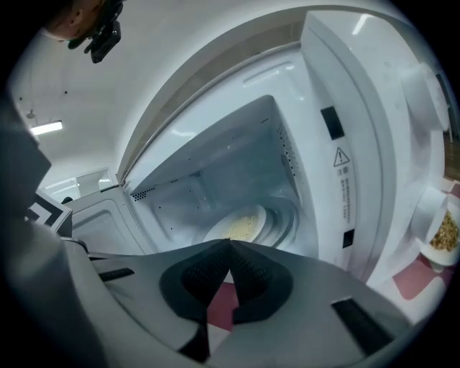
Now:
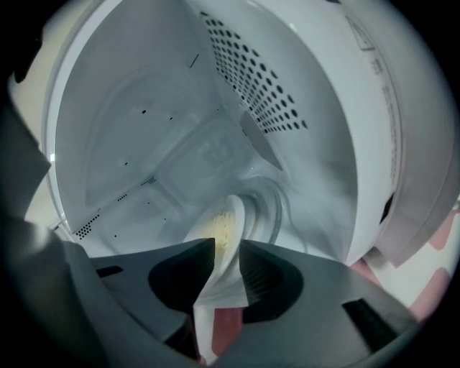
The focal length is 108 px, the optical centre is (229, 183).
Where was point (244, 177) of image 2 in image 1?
[273, 194]
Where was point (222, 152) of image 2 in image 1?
[261, 170]
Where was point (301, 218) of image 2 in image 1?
[302, 235]
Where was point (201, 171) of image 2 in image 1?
[239, 180]
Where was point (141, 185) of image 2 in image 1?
[190, 176]
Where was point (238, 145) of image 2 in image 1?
[275, 169]
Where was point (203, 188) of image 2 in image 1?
[236, 194]
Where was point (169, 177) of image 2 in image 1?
[212, 177]
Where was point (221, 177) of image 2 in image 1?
[254, 190]
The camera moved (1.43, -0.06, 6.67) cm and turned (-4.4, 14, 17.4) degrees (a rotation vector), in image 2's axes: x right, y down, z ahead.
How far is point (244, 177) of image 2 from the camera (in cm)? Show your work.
Match in image 1: (273, 194)
Lens distortion: small
Corrected for the turn = (273, 194) rotated by (4.4, -14, -17.4) degrees = (245, 176)
Disparity in x = 245 − 244 = 1 px, too small to triangulate
Estimated depth ≈ 27.9 cm
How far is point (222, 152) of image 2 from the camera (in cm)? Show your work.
Match in image 1: (261, 170)
Lens distortion: small
Corrected for the turn = (261, 170) rotated by (4.4, -14, -17.4) degrees = (228, 157)
Disparity in x = 228 − 222 = 6 px, too small to triangulate
Estimated depth ≈ 26.1 cm
